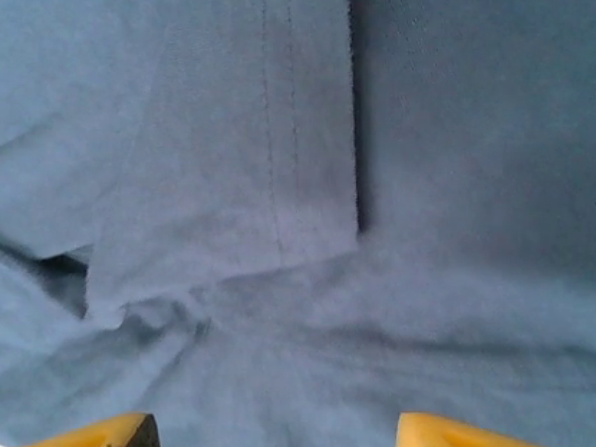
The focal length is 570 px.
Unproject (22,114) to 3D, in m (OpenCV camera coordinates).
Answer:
(-0.093, -0.037, 0.186)

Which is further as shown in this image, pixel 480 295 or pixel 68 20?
pixel 68 20

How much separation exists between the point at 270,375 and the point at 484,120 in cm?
9.4

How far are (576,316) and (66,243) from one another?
0.514 ft

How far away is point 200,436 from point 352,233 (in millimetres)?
93

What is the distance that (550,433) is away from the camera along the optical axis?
0.136 metres

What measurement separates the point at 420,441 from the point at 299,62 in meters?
0.084

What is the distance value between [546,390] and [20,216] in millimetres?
175

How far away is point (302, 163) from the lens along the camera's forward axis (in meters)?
0.135

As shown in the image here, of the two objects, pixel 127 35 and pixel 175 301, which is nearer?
pixel 127 35

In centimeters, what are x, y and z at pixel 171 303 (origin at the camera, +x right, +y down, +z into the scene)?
(-4.2, 2.7, 18.5)

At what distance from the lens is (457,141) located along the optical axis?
123mm

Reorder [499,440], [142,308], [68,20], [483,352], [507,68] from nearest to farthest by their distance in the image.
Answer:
[499,440]
[507,68]
[483,352]
[68,20]
[142,308]

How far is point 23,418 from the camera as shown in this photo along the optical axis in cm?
24.3

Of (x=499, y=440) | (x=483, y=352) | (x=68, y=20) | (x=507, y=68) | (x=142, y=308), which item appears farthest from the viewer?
(x=142, y=308)

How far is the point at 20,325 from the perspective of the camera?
0.731ft

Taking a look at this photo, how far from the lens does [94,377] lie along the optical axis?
210 millimetres

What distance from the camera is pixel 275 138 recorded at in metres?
0.135

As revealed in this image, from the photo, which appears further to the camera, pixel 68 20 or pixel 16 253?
pixel 16 253

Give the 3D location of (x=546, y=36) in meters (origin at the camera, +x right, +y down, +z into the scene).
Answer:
(0.050, -0.037, 0.115)

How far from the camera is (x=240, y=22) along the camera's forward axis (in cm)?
12.9

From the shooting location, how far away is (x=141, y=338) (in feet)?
0.635

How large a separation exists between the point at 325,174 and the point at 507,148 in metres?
0.040
